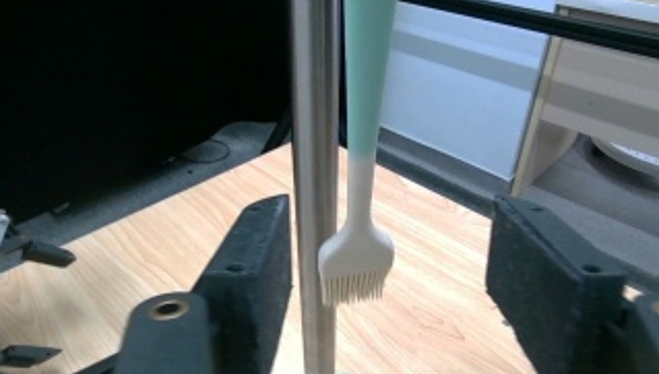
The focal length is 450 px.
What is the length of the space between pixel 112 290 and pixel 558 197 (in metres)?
1.555

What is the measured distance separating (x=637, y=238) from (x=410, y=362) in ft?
4.517

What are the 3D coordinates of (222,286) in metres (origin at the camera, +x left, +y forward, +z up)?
(0.017, 0.072, -0.016)

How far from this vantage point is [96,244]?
55.4 centimetres

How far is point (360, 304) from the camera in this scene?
1.527 ft

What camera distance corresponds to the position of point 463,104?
1601mm

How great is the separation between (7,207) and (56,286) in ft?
3.613

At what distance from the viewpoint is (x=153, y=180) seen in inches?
68.45

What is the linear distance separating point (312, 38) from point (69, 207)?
67.10 inches

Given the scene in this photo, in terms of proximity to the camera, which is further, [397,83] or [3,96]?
[397,83]

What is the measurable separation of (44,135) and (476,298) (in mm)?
1362

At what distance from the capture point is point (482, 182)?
166.3cm

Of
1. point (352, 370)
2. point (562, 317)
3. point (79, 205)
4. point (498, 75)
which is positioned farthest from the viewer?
point (79, 205)

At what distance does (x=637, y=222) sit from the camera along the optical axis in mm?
1481

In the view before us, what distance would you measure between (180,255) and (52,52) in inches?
41.60

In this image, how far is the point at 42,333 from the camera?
44.8cm

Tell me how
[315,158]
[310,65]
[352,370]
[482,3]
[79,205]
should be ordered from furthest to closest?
[79,205] > [482,3] > [352,370] > [315,158] > [310,65]

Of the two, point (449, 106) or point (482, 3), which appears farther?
point (449, 106)

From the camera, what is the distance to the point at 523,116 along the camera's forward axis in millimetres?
1449

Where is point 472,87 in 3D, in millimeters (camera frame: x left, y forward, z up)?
(-497, 1545, 344)

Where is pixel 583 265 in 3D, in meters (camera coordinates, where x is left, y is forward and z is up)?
(-0.041, 0.070, -0.013)

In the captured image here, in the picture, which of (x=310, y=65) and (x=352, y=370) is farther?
(x=352, y=370)

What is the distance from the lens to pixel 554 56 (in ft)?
4.332
